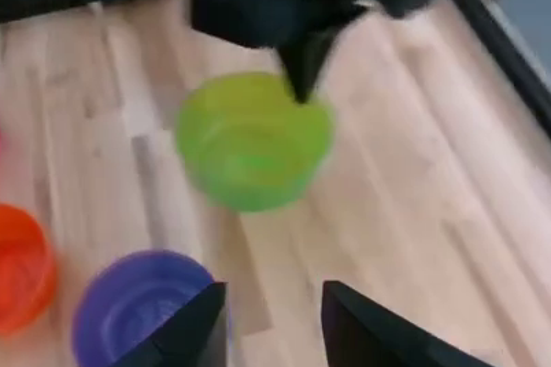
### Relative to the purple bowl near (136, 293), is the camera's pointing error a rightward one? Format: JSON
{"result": "yes"}

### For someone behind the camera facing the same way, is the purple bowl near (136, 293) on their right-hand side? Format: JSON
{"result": "no"}

